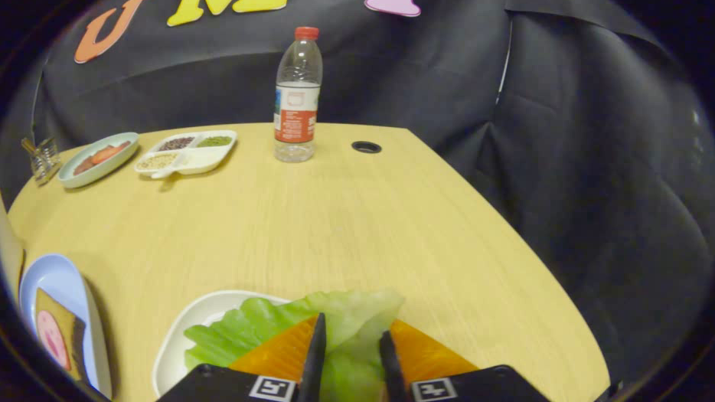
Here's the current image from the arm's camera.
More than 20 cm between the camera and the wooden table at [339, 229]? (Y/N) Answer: Y.
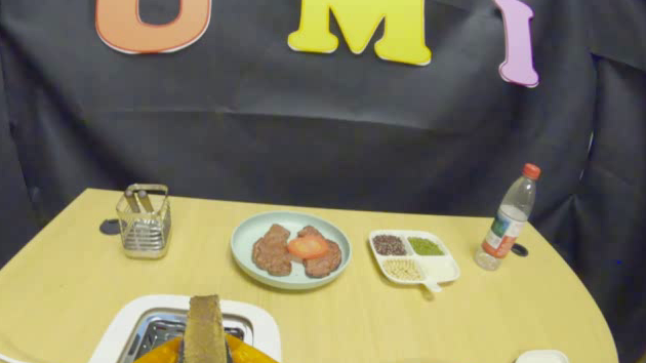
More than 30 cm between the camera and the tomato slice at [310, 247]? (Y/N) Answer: Y.
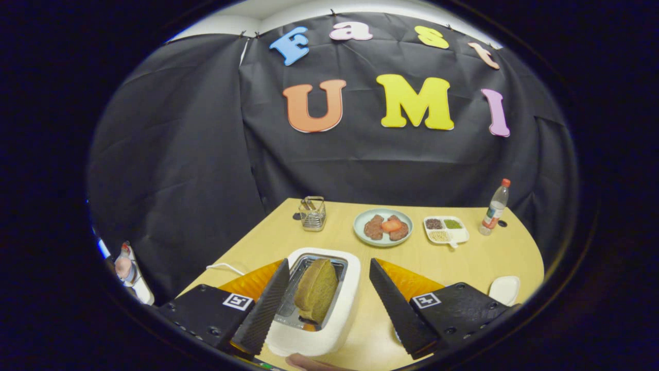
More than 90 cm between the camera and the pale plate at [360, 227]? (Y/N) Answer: N.
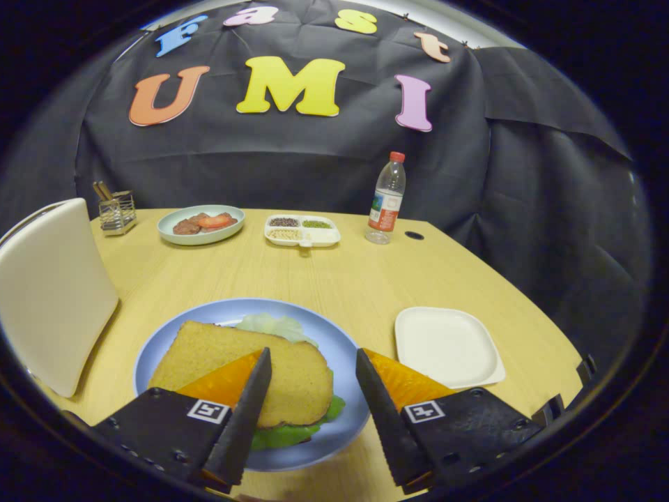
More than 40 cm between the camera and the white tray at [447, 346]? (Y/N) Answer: N.
